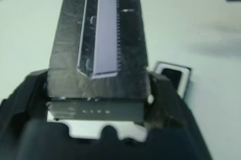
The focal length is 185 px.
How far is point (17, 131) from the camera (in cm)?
7.3
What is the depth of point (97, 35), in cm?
11.3
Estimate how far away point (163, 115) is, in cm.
7.7
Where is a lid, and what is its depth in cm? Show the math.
Pixel: (99, 34)
Edges: (55, 36), (143, 36)
Apparent span = 143 - 55 = 88 px
True span ≈ 5.4 cm
Depth = focal length * true span / apparent span = 185 * 5.4 / 88 = 11.4 cm
